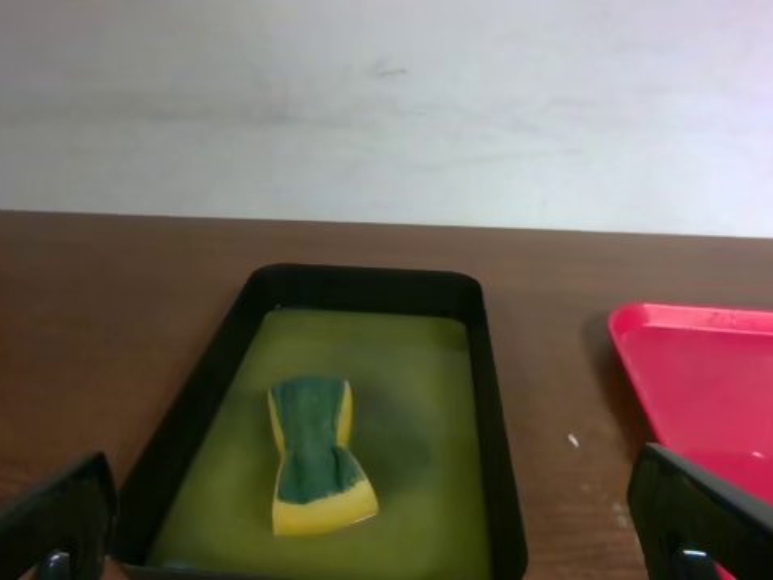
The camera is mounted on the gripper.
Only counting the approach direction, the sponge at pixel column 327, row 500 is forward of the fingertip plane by five inches.
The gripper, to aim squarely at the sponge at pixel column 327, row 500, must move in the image down.
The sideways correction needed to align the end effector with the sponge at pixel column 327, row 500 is one inch left.
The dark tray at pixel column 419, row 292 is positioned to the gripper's right.
